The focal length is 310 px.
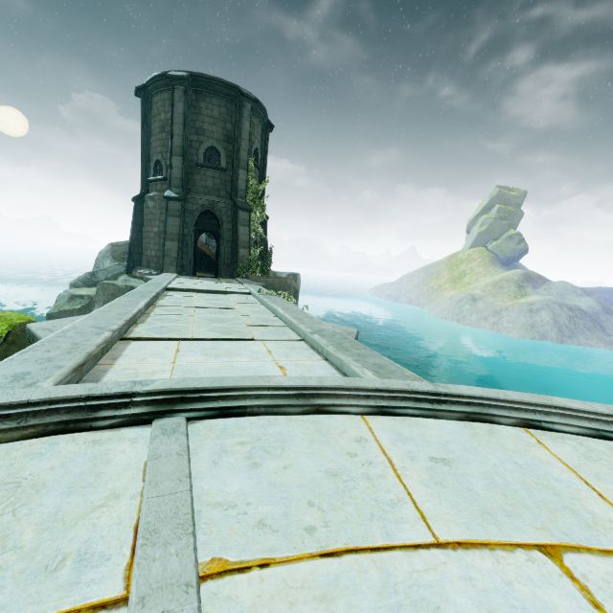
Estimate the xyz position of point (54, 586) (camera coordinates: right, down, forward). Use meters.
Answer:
(-0.97, 1.07, 1.17)

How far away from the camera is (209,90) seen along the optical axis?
15.3 meters

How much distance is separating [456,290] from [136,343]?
56068 mm

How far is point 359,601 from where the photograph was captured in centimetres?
122

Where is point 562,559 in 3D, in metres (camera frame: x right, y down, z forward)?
(1.25, 1.23, 1.49)

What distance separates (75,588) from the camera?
1174mm

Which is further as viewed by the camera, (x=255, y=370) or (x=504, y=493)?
(x=255, y=370)

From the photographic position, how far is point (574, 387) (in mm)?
28812

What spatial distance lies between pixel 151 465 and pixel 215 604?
0.90 metres

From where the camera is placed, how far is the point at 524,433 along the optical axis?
271 cm

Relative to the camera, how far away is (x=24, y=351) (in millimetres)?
3156

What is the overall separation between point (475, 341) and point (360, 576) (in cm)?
4167

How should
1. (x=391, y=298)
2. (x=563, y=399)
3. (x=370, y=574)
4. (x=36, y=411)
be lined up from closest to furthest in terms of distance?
(x=370, y=574)
(x=36, y=411)
(x=563, y=399)
(x=391, y=298)

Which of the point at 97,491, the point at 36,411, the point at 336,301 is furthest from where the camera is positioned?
the point at 336,301

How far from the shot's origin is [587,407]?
2934 mm

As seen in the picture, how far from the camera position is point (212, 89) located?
15.3 meters

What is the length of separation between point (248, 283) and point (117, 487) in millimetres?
12447

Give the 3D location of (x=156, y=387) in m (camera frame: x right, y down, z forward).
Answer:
(-1.23, 0.66, 2.52)

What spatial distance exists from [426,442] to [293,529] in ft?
4.40

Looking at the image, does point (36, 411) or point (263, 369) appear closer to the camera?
point (36, 411)

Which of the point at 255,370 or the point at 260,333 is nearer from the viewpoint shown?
the point at 255,370

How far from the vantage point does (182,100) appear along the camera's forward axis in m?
14.9

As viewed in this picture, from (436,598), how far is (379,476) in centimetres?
72
